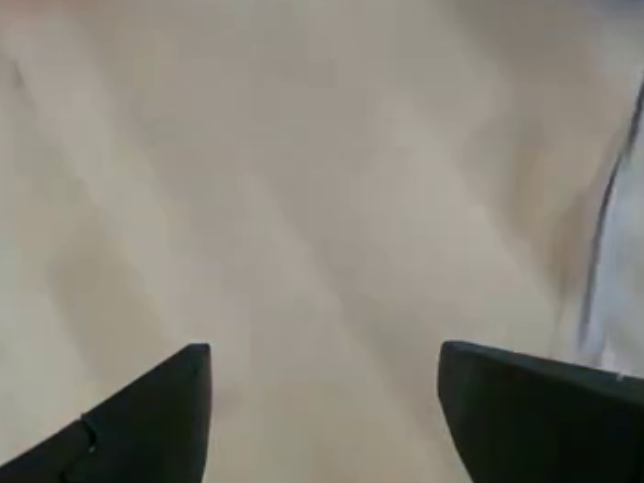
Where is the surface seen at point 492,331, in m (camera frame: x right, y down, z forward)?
(0.086, 0.046, 0.307)

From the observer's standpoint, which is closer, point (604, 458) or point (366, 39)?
point (604, 458)

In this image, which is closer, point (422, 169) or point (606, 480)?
point (606, 480)

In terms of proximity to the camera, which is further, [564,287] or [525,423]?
[564,287]

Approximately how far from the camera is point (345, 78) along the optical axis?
1.144 ft

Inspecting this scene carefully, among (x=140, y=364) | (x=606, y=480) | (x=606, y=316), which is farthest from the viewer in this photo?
(x=140, y=364)

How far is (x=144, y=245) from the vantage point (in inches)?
13.44

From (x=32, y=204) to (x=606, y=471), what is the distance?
14.29 inches

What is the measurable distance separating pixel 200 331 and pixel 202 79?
15.1 cm

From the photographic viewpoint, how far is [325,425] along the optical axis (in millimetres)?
306

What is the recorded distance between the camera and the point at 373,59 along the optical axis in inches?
13.74

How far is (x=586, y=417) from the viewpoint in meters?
0.070

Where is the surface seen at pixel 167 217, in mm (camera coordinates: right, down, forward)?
(-90, -14, 343)

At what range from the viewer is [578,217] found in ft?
1.033

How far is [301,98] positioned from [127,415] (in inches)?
11.65

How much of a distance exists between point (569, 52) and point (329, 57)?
130 mm

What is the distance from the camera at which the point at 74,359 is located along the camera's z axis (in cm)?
33.1

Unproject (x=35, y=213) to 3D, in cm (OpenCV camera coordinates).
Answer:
(-17.6, -1.7, 35.5)

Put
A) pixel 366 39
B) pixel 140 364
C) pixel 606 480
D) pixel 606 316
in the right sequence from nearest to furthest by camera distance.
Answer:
pixel 606 480 → pixel 606 316 → pixel 140 364 → pixel 366 39

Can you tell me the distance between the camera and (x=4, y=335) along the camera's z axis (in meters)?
0.340

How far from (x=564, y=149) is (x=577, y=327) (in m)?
0.093

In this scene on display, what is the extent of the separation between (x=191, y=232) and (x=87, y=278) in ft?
0.225

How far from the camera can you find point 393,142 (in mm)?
336
